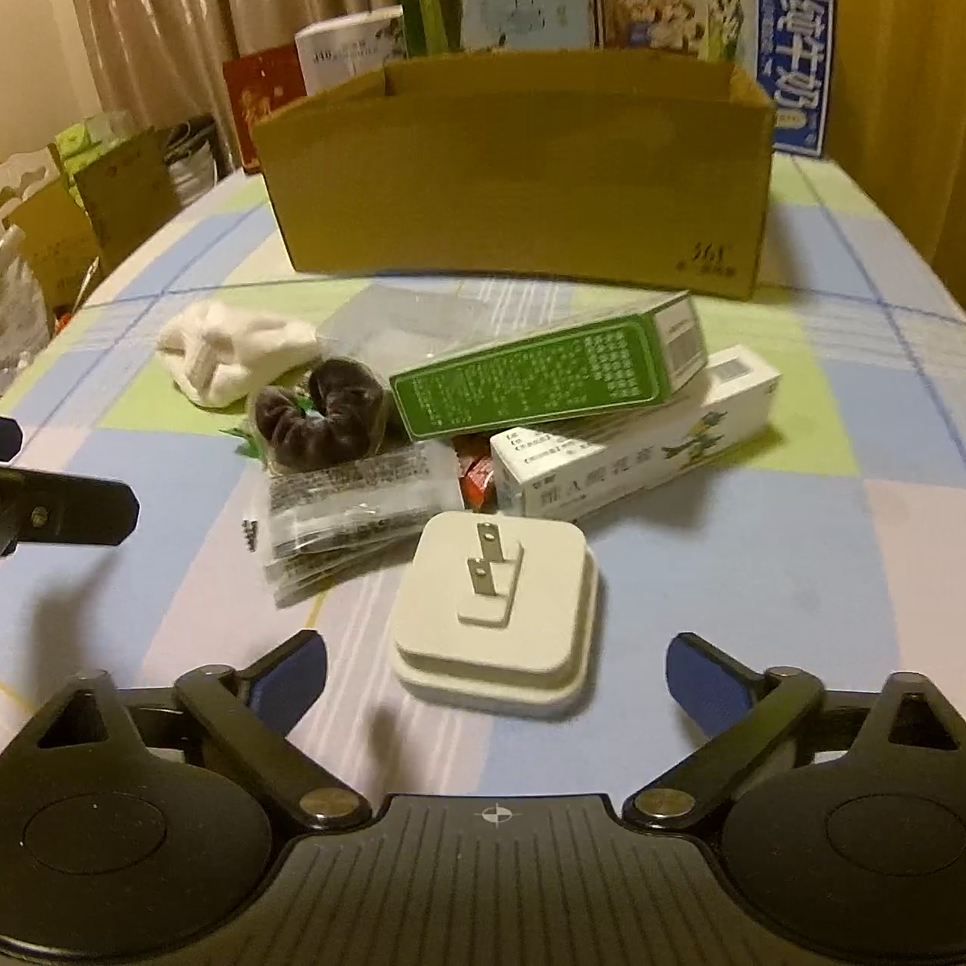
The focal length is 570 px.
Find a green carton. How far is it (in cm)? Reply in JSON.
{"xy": [635, 354], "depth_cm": 17.5}
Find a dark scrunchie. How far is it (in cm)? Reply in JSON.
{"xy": [326, 437], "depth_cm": 22.4}
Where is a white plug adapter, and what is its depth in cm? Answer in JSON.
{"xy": [491, 623], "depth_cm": 16.8}
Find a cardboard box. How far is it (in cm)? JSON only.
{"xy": [601, 165], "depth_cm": 27.3}
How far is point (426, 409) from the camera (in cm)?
21.9
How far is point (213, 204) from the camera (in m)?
0.56
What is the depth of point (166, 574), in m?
0.23
